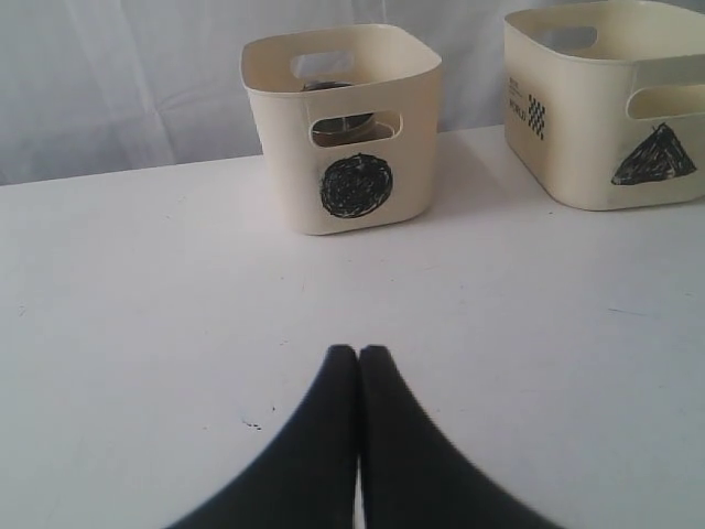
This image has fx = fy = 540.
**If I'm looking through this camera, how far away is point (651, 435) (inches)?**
I'd estimate 12.1 inches.

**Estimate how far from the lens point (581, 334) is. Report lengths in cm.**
Estimated at 38.2 centimeters.

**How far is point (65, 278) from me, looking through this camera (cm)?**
The camera is 50.6 centimeters from point (65, 278).

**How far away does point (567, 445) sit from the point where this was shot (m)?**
Maybe 0.305 meters.

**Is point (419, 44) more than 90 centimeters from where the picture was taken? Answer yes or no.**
no

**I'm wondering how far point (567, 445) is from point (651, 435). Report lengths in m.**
Just about 0.048 meters.

